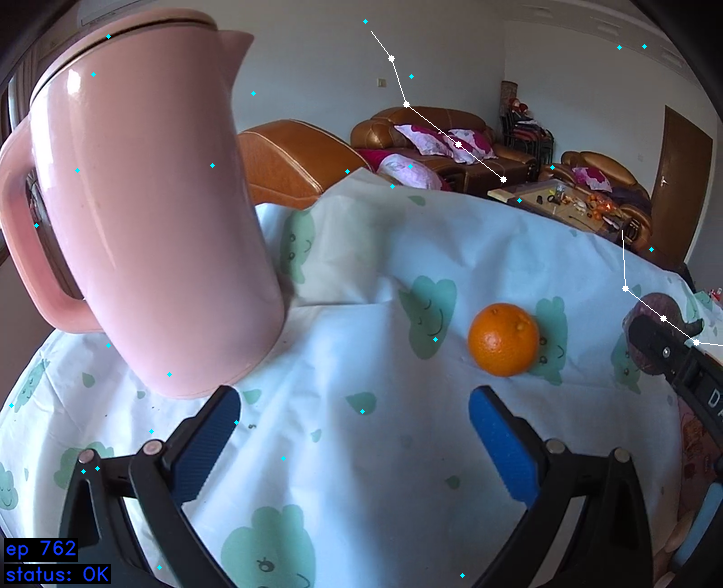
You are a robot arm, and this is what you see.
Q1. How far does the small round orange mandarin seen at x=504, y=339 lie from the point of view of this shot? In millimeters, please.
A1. 141

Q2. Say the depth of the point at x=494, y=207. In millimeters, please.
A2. 192

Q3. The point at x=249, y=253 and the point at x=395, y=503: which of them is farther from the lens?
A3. point at x=249, y=253

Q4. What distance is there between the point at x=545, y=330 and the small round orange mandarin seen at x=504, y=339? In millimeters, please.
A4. 59

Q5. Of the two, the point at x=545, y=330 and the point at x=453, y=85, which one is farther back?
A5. point at x=453, y=85

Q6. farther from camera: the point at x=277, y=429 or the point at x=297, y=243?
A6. point at x=297, y=243

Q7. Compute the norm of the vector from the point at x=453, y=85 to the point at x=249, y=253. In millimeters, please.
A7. 3667

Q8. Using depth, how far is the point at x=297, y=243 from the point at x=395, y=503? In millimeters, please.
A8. 183

